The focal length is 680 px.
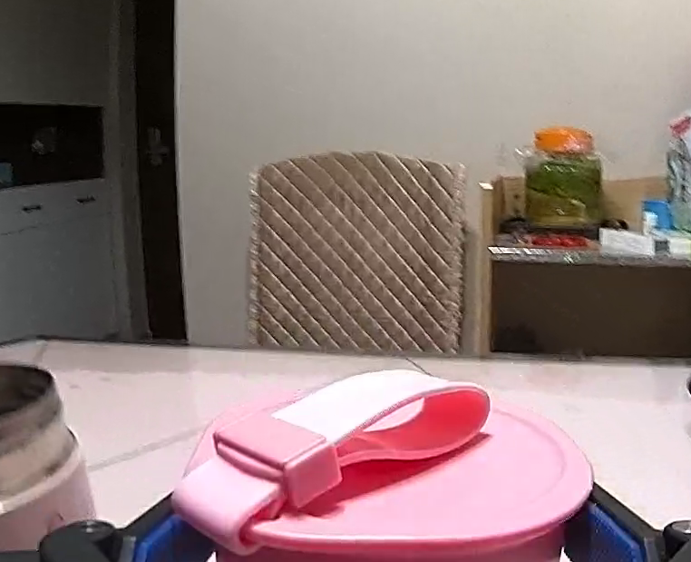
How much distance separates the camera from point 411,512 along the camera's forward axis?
0.111 metres

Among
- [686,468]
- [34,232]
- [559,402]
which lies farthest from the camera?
[34,232]

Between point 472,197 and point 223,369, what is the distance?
2.762ft

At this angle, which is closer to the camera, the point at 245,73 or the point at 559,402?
the point at 559,402

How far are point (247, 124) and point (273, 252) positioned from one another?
1.125 feet

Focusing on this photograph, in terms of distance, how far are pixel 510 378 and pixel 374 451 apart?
18.46 inches

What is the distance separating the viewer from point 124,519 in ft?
1.155

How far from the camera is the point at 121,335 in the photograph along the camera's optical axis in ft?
10.418

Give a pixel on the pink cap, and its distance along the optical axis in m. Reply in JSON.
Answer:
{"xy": [398, 520], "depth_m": 0.109}

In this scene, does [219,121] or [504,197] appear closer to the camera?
[504,197]

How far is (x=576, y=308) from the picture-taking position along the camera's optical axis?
122.0 centimetres

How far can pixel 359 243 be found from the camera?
128.5 centimetres

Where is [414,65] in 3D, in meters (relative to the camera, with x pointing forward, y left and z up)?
(1.349, -0.139, 0.447)

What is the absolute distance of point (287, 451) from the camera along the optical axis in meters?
0.116

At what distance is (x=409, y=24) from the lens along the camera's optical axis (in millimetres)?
1338

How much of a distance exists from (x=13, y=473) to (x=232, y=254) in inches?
54.74

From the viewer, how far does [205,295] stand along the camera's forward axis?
1.582 m

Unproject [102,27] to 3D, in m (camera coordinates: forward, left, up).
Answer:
(2.992, 1.187, 1.244)
